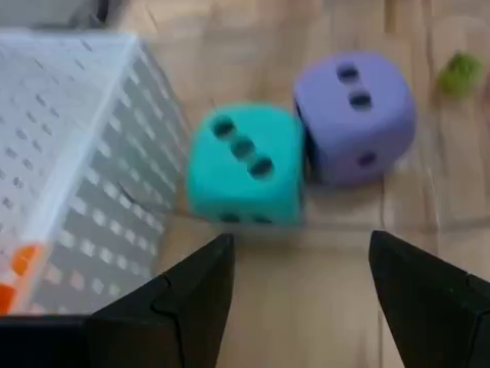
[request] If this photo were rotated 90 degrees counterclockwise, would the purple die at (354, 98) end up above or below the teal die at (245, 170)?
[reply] Above.
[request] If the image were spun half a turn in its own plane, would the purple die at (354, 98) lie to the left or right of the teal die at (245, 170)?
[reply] Left.
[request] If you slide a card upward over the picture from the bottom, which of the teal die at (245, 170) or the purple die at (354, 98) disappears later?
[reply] The purple die.
